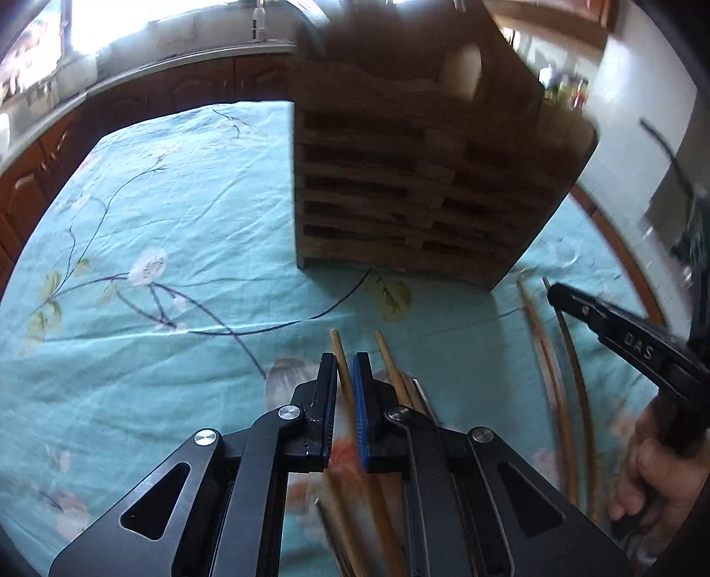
So how far away from us is the surface at (218, 439) in this picture?
1) 106 mm
2) 36 mm
3) 21 mm
4) 61 mm
Answer:
4
From where this photo was taken, how far away is the surface at (286, 504)?
1) 91 mm
2) 30 mm
3) 52 mm
Answer:
1
Given the surface at (220, 373) and the surface at (207, 201), return the one closer to the camera.
1) the surface at (207, 201)
2) the surface at (220, 373)
Answer:
2
From this vantage point, how far off is the surface at (226, 394)?
1) 202 mm
2) 116 mm
Answer:
2
What's the as-the-crow-flies distance from the surface at (207, 201) to the surface at (135, 401)?
1) 154 mm
2) 219 mm
3) 109 mm
Answer:
1
